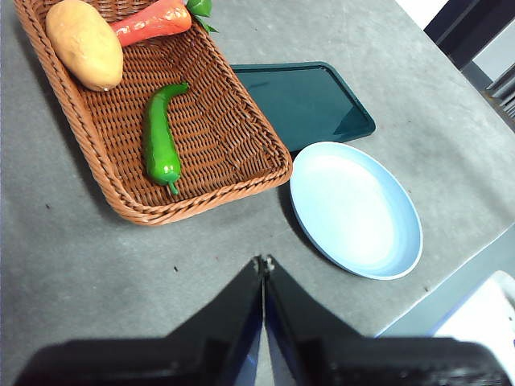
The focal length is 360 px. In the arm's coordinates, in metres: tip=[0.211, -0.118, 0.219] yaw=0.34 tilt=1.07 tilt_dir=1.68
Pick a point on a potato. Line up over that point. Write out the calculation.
Potato: at (83, 43)
Spot straight below the gripper: (159, 383)
Offset right in the image ≈ -0.132 m
Offset up in the image ≈ 0.263 m
Image right, in the arm's axes = (cos(yaw), sin(yaw)) = (cos(0.34), sin(0.34)) = (0.943, 0.333)
Image up, in the arm's axes = (-sin(yaw), cos(yaw)) = (-0.333, 0.943)
Move = offset right × image right + offset up × image up = -0.132 × (0.943, 0.333) + 0.263 × (-0.333, 0.943) = (-0.212, 0.204) m
New position = tip + move = (0.211, -0.118) + (-0.212, 0.204) = (-0.001, 0.086) m
Length of the move = √((-0.212)² + 0.204²) = 0.294 m
Lined up before the move (within 0.02 m)? 0.294 ≥ 0.02, so no
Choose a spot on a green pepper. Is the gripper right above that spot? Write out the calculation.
Green pepper: at (158, 139)
Spot straight below the gripper: (159, 383)
Offset right in the image ≈ -0.045 m
Offset up in the image ≈ 0.203 m
Image right, in the arm's axes = (cos(yaw), sin(yaw)) = (cos(0.34), sin(0.34)) = (0.943, 0.333)
Image up, in the arm's axes = (-sin(yaw), cos(yaw)) = (-0.333, 0.943)
Move = offset right × image right + offset up × image up = -0.045 × (0.943, 0.333) + 0.203 × (-0.333, 0.943) = (-0.110, 0.176) m
New position = tip + move = (0.211, -0.118) + (-0.110, 0.176) = (0.101, 0.058) m
Length of the move = √((-0.110)² + 0.176²) = 0.208 m
Lined up (within 0.02 m)? 0.208 ≥ 0.02, so no
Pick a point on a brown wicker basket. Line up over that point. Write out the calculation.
Brown wicker basket: at (241, 120)
Spot straight below the gripper: (159, 383)
Offset right in the image ≈ 0.038 m
Offset up in the image ≈ 0.266 m
Image right, in the arm's axes = (cos(yaw), sin(yaw)) = (cos(0.34), sin(0.34)) = (0.943, 0.333)
Image up, in the arm's axes = (-sin(yaw), cos(yaw)) = (-0.333, 0.943)
Move = offset right × image right + offset up × image up = 0.038 × (0.943, 0.333) + 0.266 × (-0.333, 0.943) = (-0.053, 0.263) m
New position = tip + move = (0.211, -0.118) + (-0.053, 0.263) = (0.158, 0.145) m
Length of the move = √((-0.053)² + 0.263²) = 0.268 m
Lined up before the move (within 0.02 m)? 0.268 ≥ 0.02, so no
